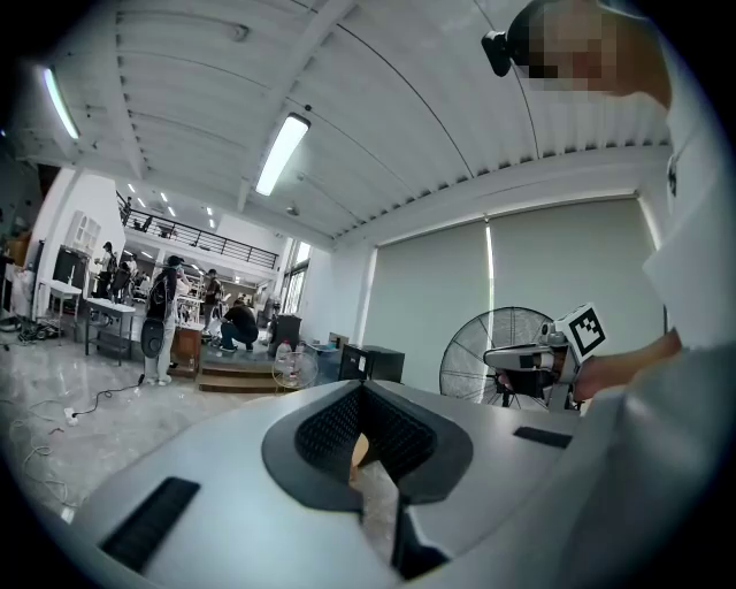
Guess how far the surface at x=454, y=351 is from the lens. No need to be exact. Its depth is about 0.9 m.
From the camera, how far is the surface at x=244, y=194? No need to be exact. That's 2.0 m.
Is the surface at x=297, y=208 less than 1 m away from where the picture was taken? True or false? False
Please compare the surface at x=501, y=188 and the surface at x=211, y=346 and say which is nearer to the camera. The surface at x=501, y=188 is closer to the camera.
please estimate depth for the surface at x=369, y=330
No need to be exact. Close to 2.6 m.
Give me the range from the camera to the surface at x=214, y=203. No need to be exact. 2.1 m from the camera.
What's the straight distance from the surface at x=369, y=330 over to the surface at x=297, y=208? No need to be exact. My estimate is 2.0 m.
